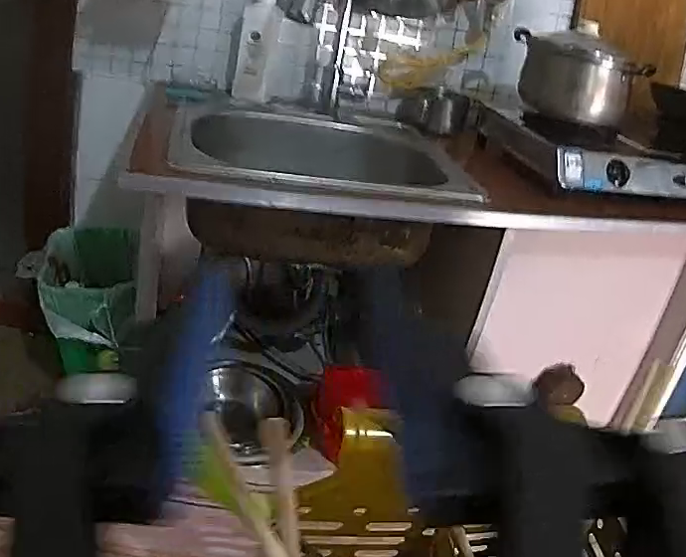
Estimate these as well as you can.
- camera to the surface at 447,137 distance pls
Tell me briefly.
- Roughly 1.33 metres from the viewpoint.
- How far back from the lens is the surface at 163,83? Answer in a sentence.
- It's 1.29 metres away.
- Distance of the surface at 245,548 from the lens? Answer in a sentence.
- I'd estimate 0.34 metres.
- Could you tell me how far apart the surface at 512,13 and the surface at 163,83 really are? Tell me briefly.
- About 0.86 metres apart.
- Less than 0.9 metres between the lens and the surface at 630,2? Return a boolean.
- false
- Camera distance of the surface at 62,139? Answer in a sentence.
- I'd estimate 1.32 metres.
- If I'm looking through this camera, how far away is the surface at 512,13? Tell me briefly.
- Roughly 1.37 metres from the viewpoint.
